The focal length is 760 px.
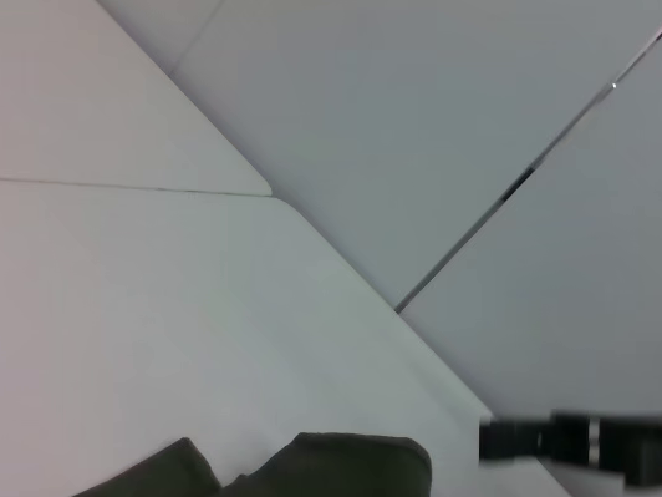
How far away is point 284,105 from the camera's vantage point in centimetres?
82.7

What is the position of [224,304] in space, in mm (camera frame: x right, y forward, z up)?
(-76, 541, -40)

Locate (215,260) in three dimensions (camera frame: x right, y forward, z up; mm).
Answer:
(-89, 587, -10)

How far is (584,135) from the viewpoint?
27.89 inches

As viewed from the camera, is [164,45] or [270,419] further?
[164,45]

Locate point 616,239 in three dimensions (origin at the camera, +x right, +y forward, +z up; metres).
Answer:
(0.265, 0.703, 0.008)

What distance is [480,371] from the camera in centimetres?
76.1

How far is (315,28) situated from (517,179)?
26.5 cm

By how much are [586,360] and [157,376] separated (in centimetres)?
45.5

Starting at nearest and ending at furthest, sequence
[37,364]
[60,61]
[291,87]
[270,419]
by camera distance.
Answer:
[37,364] < [270,419] < [60,61] < [291,87]

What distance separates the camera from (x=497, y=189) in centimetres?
74.4

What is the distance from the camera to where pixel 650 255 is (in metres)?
0.69

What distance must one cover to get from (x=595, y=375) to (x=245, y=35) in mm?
507

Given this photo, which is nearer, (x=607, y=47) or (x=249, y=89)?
(x=607, y=47)

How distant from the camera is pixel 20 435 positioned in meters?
0.33

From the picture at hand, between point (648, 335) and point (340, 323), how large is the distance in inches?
11.35

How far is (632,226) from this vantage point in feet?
2.29

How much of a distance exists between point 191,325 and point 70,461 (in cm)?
16.3

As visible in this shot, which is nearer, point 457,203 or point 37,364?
point 37,364

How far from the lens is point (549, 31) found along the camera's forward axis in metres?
0.71

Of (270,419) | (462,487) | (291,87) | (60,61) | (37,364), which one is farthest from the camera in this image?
(291,87)

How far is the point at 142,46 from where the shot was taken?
0.89m

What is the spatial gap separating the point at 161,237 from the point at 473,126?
0.34 meters
